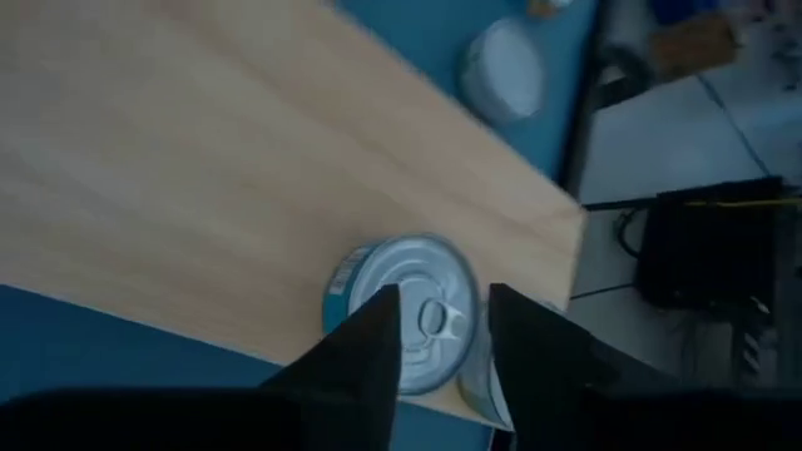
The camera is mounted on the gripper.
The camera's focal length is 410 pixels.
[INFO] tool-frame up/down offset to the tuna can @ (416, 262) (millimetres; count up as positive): -39
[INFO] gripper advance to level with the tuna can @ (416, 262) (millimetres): 104
